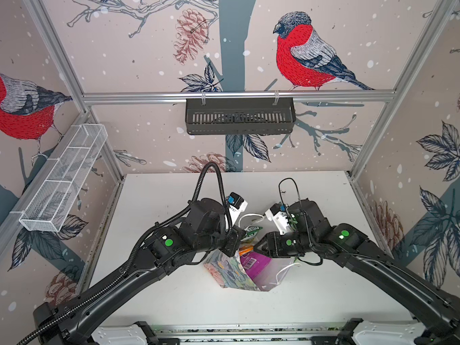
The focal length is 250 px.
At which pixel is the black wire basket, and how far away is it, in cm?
(209, 118), 95.2 cm
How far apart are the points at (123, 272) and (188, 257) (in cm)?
12.2
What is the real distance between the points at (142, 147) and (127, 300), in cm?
85.2
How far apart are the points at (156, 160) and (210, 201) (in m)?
0.767
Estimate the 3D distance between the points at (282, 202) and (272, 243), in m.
0.115
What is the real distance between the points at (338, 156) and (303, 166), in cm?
17.2
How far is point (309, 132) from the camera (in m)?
1.103
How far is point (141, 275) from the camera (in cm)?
44.3
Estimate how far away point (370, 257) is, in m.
0.485
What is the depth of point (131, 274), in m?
0.441
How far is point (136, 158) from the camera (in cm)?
120.3
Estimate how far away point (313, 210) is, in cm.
56.4
